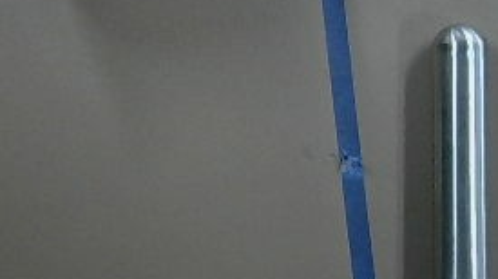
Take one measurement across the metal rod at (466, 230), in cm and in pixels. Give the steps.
Actual size ~ 2.1 cm
Edge pixels: (437, 230), (486, 230)
Size in the image = 486 - 437 = 49 px
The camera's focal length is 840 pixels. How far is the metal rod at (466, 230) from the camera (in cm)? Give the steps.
Depth = focal length * actual size / size in the image = 840 * 2.1 / 49 = 36.0 cm
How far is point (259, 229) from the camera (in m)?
0.374
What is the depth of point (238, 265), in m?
0.374
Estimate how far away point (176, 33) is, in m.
0.372
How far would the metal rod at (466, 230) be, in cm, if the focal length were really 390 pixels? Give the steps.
Depth = focal length * actual size / size in the image = 390 * 2.1 / 49 = 16.7 cm
